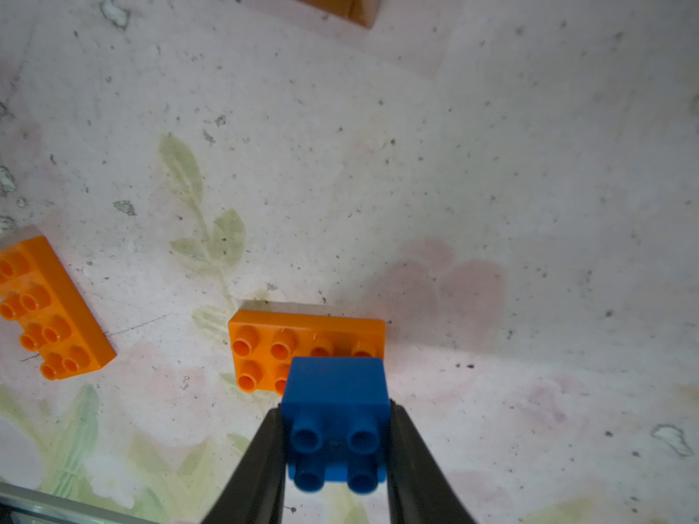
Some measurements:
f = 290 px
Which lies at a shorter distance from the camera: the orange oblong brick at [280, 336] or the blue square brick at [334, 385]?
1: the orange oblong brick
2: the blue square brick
2
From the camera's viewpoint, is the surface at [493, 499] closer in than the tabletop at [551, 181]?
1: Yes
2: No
2
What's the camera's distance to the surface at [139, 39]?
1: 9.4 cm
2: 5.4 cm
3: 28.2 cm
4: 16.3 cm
1
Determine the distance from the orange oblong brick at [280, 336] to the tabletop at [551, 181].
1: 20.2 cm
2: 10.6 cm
2
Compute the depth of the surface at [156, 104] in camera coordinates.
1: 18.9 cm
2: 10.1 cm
2
